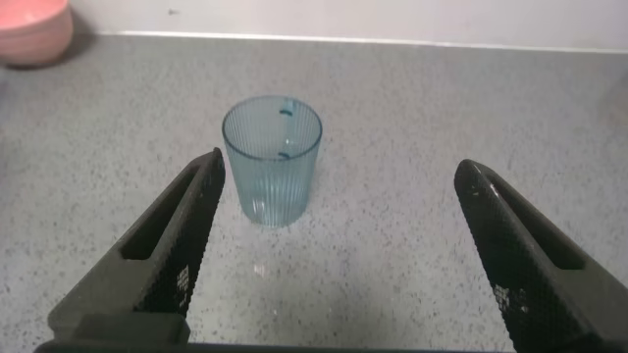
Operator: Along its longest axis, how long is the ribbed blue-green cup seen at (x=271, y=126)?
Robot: Approx. 12.6 cm.
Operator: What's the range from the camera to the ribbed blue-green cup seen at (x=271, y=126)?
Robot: Approx. 31.5 cm.
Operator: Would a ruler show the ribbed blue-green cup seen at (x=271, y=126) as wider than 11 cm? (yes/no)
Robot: No.
